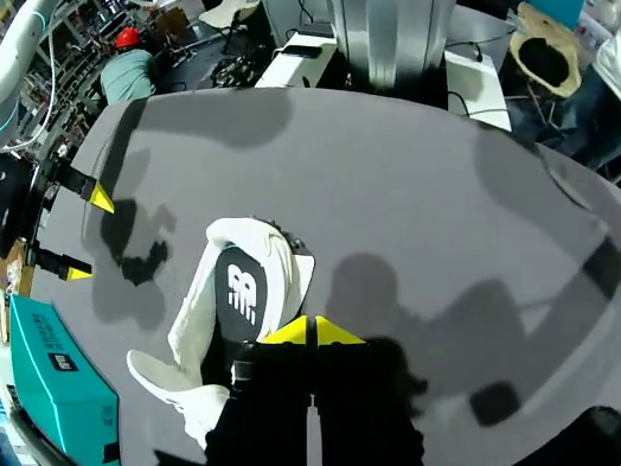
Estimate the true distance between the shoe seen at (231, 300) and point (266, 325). 5.9 centimeters
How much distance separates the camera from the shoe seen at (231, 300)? 23.2 centimeters
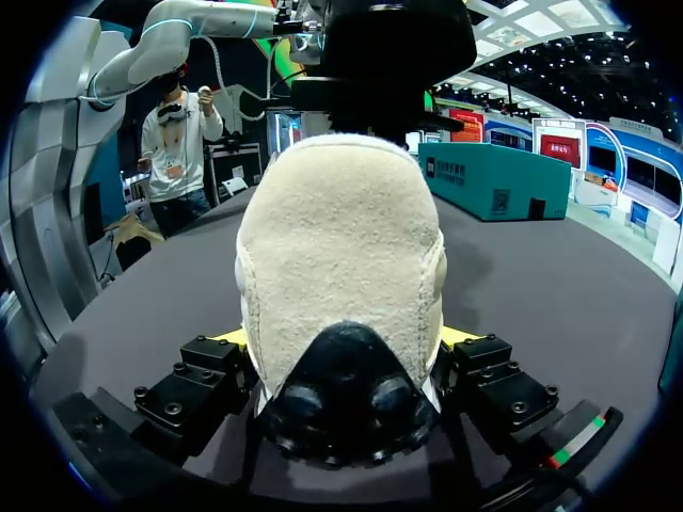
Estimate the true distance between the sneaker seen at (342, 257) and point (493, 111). 747.2 centimeters
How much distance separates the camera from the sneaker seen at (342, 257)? 6.6 centimeters
